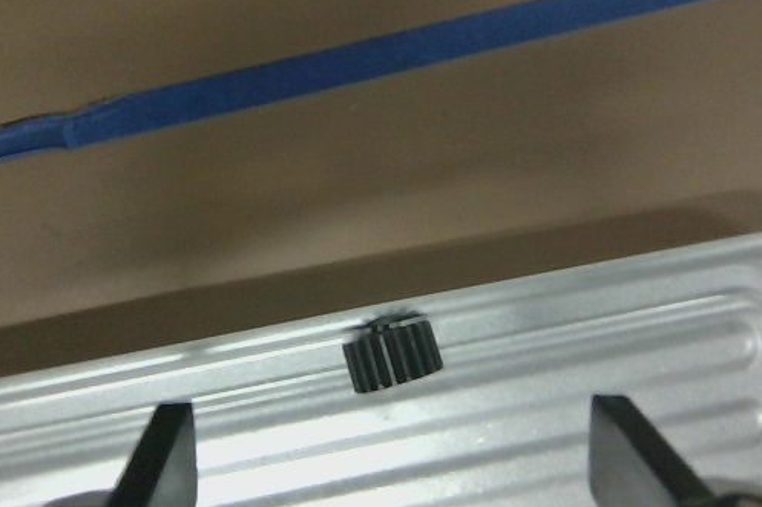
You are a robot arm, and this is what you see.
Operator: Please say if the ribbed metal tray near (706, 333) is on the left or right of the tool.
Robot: right
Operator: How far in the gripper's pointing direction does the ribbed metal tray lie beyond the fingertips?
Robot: 20 millimeters
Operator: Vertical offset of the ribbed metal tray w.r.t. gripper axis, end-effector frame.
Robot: up by 15 millimeters
